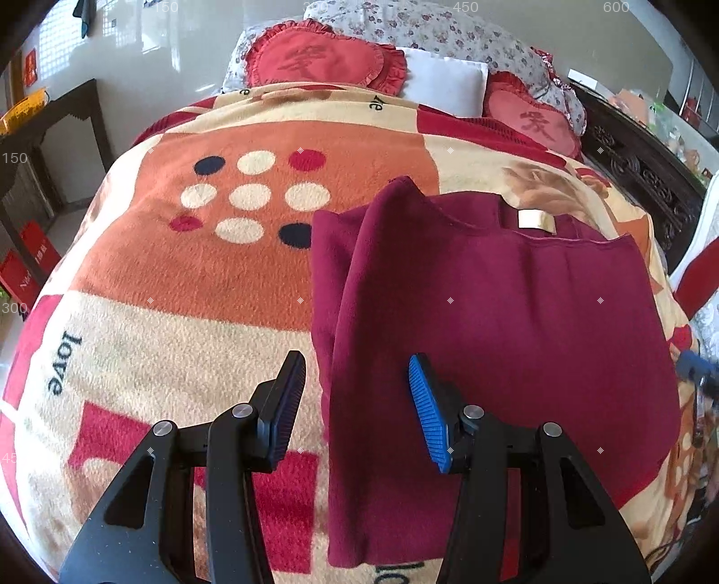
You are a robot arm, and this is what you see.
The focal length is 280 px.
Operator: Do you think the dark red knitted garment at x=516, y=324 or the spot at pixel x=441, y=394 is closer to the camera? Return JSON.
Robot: {"result": "spot at pixel x=441, y=394"}
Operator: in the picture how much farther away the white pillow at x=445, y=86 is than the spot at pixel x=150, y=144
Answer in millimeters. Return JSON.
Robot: {"result_mm": 305}
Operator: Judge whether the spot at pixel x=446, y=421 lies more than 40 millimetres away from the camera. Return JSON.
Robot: {"result": true}
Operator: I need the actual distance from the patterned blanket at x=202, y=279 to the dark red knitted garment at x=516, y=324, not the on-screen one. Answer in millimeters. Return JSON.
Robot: {"result_mm": 219}
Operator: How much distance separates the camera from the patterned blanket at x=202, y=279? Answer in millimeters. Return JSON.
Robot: {"result_mm": 181}
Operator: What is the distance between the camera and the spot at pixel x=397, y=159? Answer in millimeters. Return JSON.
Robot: {"result_mm": 243}
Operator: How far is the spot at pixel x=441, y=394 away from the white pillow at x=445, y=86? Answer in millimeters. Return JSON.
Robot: {"result_mm": 781}
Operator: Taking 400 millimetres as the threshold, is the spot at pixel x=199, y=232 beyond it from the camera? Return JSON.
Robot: {"result": false}
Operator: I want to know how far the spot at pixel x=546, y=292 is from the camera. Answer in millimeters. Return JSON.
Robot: {"result_mm": 172}
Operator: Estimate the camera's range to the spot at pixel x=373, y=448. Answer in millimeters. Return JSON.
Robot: {"result_mm": 115}
